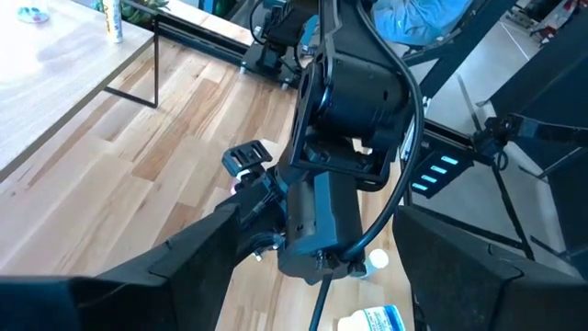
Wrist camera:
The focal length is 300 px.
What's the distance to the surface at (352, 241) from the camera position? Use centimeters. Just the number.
18.9
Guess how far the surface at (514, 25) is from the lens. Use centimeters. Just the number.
475.9
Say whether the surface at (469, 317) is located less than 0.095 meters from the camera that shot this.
Yes.
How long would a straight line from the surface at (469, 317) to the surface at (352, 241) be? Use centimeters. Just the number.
12.1
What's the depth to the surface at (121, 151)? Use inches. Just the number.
18.7
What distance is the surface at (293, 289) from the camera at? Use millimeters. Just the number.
428
